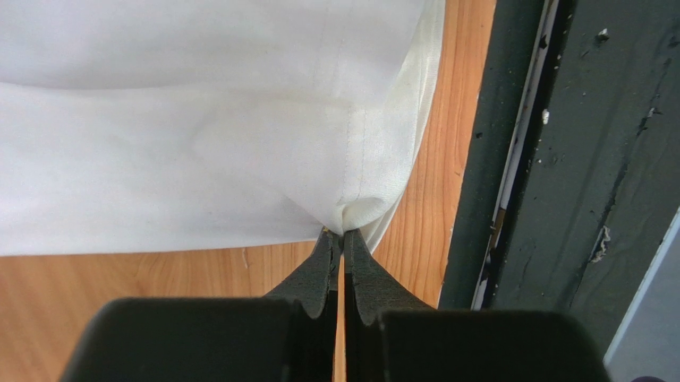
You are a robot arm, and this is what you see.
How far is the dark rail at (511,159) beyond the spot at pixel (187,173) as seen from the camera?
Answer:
6 centimeters
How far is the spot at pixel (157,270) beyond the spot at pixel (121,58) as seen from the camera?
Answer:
5 centimeters
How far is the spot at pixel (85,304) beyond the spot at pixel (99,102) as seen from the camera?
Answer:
4 centimeters
